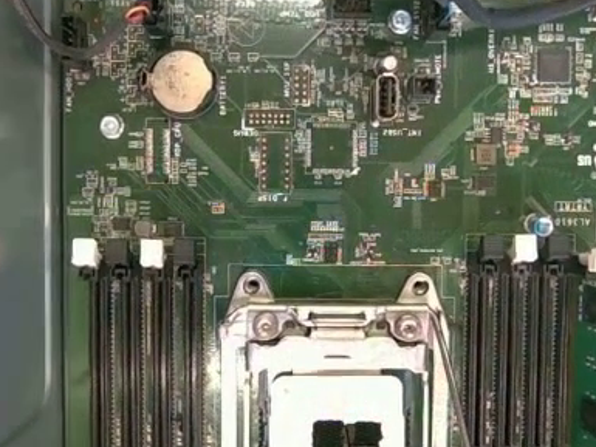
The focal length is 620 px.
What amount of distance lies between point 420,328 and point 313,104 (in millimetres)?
81

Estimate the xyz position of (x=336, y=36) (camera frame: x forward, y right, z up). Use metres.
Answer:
(0.201, 0.013, 0.062)

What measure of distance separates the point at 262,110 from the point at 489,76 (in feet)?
0.251

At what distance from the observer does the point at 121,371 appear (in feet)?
0.672

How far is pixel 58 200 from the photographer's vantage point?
20.2cm

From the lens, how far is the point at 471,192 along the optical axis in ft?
0.667

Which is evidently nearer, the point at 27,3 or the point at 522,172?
the point at 27,3

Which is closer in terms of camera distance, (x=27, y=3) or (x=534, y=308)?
(x=27, y=3)

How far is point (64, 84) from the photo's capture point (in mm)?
202

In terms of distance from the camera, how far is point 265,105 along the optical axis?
0.663ft

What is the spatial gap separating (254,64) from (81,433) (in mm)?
136

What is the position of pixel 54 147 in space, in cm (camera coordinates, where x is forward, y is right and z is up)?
(20.0, -7.9, 2.5)

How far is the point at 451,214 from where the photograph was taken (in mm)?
204

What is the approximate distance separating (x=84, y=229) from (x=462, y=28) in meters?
0.141

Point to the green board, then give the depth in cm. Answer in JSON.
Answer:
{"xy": [333, 143], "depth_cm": 20.3}

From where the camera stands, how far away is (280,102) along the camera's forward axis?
202 millimetres

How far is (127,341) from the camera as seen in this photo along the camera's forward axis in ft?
0.668
